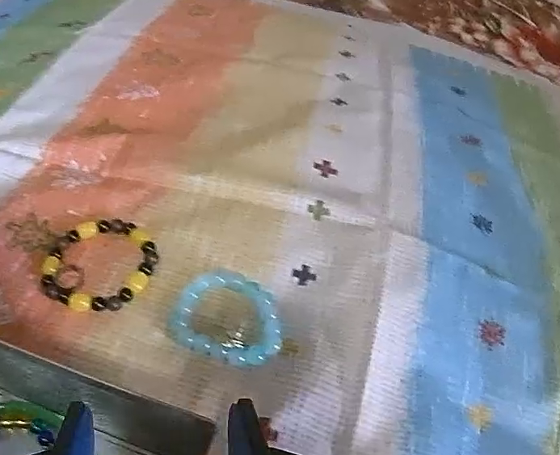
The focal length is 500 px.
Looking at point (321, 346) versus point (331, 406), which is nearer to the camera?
point (331, 406)

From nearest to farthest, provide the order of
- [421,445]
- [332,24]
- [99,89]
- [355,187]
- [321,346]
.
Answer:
1. [421,445]
2. [321,346]
3. [355,187]
4. [99,89]
5. [332,24]

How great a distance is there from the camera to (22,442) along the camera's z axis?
22.2cm

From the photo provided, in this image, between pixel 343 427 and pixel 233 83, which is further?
pixel 233 83

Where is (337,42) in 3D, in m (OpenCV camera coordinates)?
(0.080, -0.233, 0.598)

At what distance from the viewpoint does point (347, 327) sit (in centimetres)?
30.8

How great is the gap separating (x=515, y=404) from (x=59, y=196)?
362 mm

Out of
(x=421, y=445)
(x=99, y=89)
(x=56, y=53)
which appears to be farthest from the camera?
(x=56, y=53)

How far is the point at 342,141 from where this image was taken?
443 mm

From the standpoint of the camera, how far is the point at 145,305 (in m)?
0.302

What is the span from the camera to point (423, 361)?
30.1 cm

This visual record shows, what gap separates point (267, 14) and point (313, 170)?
33.0 centimetres

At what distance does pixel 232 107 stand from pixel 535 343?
12.98 inches

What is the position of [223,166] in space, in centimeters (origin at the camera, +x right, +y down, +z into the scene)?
(-4.4, -4.9, 39.5)

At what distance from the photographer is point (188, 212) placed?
360 mm

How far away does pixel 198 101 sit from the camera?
1.514 ft

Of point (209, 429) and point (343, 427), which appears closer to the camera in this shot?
point (209, 429)

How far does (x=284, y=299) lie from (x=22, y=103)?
12.59 inches

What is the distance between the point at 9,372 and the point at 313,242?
0.716 feet

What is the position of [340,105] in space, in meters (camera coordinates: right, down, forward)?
(0.064, -0.122, 0.488)

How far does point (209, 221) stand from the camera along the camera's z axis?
355 millimetres

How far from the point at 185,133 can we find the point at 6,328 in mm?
227

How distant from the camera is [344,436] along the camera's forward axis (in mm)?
259
